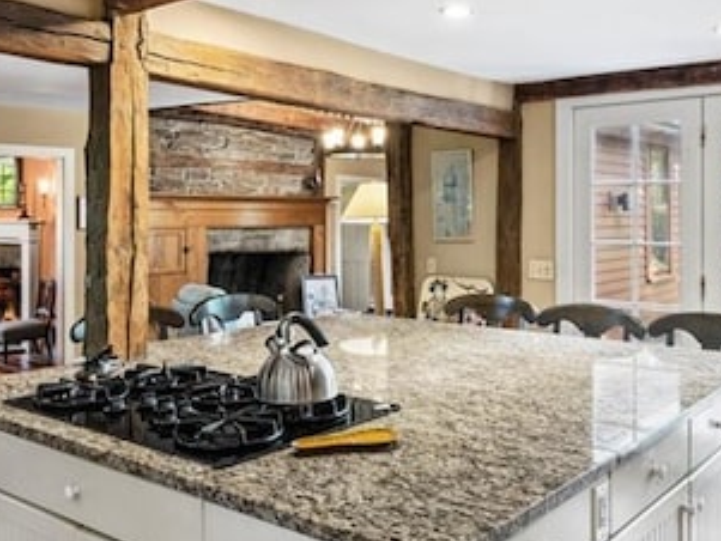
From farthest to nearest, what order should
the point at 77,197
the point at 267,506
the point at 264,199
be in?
the point at 264,199
the point at 77,197
the point at 267,506

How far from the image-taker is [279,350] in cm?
213

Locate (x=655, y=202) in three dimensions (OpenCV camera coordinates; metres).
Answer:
(1.67, -0.39, 4.37)

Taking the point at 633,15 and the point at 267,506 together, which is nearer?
the point at 267,506

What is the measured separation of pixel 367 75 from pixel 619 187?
1.66 meters

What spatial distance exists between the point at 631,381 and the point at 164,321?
3143mm

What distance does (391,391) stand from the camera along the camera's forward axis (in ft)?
7.70

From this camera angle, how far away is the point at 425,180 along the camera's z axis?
5502mm

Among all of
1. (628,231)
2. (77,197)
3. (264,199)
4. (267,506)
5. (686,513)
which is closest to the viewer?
(267,506)

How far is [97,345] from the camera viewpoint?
2951 millimetres

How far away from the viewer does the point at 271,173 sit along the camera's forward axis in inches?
296

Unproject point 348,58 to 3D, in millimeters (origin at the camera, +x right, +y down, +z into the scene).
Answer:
(-52, -1040, 3857)

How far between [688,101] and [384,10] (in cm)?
194

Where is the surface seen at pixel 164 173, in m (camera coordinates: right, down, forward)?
(-1.56, -0.80, 6.58)

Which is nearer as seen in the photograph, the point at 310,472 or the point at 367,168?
the point at 310,472

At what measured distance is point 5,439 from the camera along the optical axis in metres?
2.16

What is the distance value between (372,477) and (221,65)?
6.95ft

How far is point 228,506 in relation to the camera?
1579mm

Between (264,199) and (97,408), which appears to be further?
(264,199)

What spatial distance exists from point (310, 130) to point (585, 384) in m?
5.30

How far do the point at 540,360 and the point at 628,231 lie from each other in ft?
6.73

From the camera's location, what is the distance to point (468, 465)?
5.50 ft

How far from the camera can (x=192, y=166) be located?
268 inches
